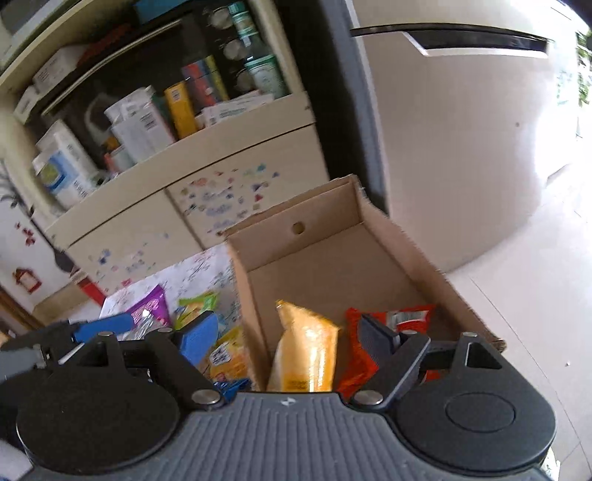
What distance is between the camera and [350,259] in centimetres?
35.9

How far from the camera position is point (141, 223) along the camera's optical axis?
439 millimetres

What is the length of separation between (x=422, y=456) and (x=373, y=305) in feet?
0.905

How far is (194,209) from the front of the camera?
0.453 meters

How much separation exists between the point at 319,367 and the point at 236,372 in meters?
0.119

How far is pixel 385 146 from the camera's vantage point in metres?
0.362

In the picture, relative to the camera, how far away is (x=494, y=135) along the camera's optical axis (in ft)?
1.228

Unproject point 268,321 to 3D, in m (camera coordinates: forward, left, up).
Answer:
(0.330, 0.024, -0.085)

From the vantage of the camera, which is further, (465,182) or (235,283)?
(465,182)

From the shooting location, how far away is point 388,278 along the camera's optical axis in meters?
0.318

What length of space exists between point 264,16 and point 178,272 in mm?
471

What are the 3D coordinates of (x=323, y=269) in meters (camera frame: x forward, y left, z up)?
(0.362, -0.048, -0.024)

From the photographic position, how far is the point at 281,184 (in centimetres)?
46.9

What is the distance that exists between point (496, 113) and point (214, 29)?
521 millimetres

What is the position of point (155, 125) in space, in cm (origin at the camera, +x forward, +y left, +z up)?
(35.1, 20.1, 19.2)

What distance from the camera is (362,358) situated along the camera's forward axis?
22.9 cm

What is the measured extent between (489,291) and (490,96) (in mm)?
454

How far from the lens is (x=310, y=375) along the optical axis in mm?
204

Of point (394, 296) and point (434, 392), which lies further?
point (394, 296)

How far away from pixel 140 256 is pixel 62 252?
2.633 ft

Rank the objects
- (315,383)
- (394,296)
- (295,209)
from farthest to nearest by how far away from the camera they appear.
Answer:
(295,209), (394,296), (315,383)

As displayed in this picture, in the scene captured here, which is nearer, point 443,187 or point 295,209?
point 295,209

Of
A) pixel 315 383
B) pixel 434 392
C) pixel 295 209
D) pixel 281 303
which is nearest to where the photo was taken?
pixel 434 392
